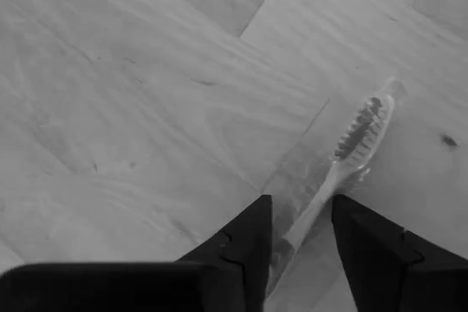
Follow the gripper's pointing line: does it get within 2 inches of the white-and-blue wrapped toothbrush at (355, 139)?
yes
